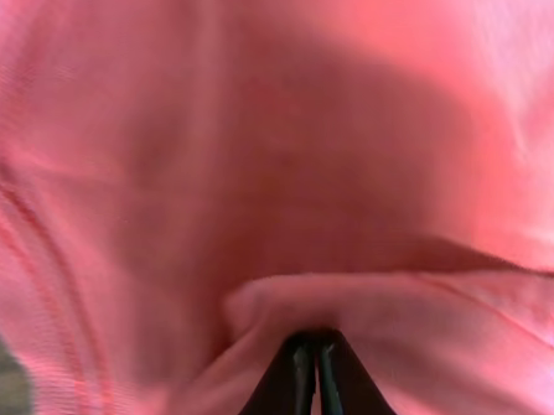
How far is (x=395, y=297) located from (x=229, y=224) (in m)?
0.048

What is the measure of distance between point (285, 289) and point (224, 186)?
1.25 inches

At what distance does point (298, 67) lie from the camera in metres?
0.104

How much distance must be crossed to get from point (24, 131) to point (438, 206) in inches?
4.45

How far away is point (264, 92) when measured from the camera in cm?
10.6

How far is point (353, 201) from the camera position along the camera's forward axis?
104mm

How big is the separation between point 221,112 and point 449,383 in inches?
3.66

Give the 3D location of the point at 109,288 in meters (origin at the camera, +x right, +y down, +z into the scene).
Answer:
(-0.045, 0.022, 0.114)

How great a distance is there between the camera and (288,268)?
0.350 feet

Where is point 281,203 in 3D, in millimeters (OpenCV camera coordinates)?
(2, -1, 107)

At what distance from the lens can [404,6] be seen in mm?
98

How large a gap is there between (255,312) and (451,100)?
0.244 ft

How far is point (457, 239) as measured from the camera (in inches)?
3.93

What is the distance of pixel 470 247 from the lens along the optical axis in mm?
99

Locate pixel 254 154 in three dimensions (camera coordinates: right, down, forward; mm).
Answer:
(-6, -14, 108)

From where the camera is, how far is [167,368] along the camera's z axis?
112 millimetres

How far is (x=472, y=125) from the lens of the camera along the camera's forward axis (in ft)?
0.321

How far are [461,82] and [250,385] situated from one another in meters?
0.096
